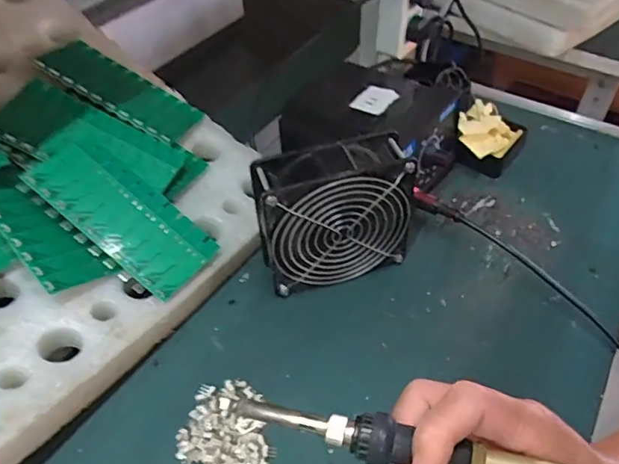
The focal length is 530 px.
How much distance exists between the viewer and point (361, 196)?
39.0 cm

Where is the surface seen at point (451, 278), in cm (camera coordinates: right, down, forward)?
(12.6, 4.1, 45.8)

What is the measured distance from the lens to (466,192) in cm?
53.4

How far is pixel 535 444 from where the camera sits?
0.721ft

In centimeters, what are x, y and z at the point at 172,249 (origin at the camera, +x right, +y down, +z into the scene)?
(-10.5, 1.4, 41.9)

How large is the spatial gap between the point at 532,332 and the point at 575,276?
0.076 meters

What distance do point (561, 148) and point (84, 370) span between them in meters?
0.511

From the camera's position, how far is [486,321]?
0.428 meters

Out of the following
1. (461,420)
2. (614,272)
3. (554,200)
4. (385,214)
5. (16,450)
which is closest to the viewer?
(461,420)

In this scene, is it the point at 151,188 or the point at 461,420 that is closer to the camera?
the point at 461,420

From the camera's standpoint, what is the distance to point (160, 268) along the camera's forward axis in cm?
41.0

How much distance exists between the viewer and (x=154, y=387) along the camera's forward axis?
0.396m

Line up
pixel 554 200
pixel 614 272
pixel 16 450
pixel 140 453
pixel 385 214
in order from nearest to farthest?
1. pixel 16 450
2. pixel 140 453
3. pixel 385 214
4. pixel 614 272
5. pixel 554 200

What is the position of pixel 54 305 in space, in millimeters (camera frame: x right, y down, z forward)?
(-177, 51, 385)

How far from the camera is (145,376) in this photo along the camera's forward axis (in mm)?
401

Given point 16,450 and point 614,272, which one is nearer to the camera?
point 16,450

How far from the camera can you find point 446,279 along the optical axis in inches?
17.97

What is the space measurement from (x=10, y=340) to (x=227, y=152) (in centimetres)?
23.5

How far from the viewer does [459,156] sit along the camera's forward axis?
1.751ft

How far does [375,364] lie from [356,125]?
0.210 metres

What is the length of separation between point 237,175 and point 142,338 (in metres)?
0.170

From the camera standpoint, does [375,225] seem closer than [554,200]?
Yes

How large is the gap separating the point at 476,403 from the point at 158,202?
305 mm
